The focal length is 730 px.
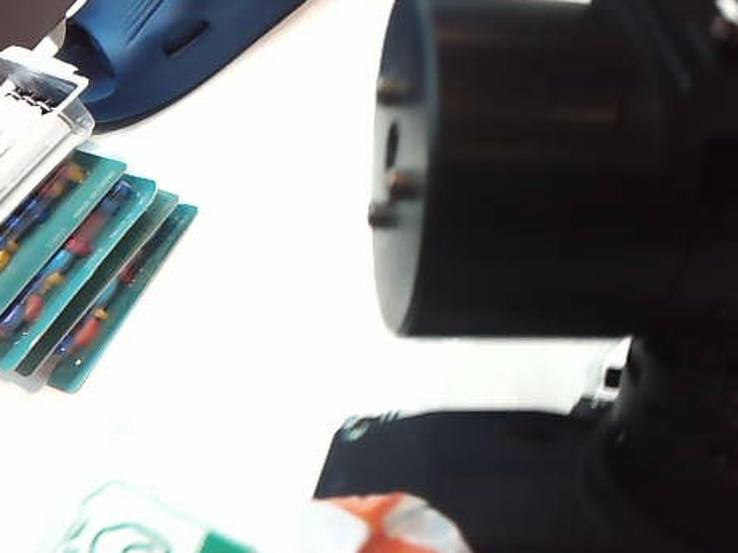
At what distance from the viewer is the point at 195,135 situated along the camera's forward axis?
50.1 centimetres

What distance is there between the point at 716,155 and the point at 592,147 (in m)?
0.016

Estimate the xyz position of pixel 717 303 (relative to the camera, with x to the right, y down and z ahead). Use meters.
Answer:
(0.052, 0.004, 0.105)

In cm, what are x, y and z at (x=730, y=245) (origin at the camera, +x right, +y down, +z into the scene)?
(5.0, -0.4, 9.7)

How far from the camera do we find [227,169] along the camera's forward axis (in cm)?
47.1

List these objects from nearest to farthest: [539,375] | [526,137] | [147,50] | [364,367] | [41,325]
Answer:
[526,137] → [539,375] → [364,367] → [41,325] → [147,50]

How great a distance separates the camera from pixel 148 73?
51.4 cm

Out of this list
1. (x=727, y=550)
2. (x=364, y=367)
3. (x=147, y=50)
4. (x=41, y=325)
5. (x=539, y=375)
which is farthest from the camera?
(x=147, y=50)

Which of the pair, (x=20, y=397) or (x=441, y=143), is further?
(x=20, y=397)

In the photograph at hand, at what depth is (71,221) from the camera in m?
0.425

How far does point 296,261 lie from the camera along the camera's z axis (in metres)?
0.407

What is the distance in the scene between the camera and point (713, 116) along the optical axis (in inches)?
3.56

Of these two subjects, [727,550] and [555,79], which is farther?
[727,550]

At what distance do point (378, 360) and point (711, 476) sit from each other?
22.3 cm

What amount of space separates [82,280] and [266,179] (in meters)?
0.118

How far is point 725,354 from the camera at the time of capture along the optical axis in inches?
5.02

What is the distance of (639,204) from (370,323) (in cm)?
27.8

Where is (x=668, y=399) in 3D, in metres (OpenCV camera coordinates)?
(0.059, 0.024, 0.140)

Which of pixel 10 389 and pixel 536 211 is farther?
pixel 10 389

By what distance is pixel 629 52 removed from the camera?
3.66 inches

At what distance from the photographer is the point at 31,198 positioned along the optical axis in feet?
1.410

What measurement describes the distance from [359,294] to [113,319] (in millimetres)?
148

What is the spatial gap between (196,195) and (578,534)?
0.367 metres
